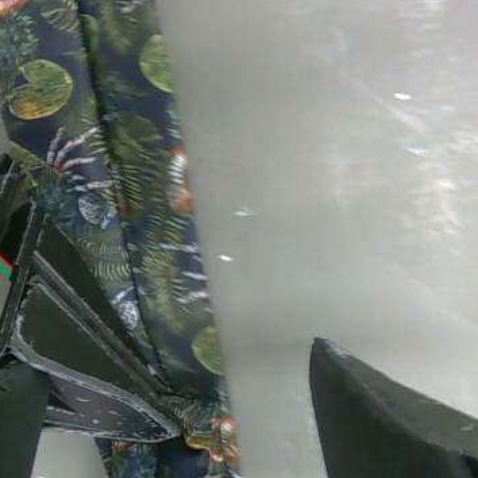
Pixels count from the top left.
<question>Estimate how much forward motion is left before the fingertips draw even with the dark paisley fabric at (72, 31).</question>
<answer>~7.2 centimetres</answer>
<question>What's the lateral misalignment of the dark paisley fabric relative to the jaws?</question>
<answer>3.1 centimetres left</answer>
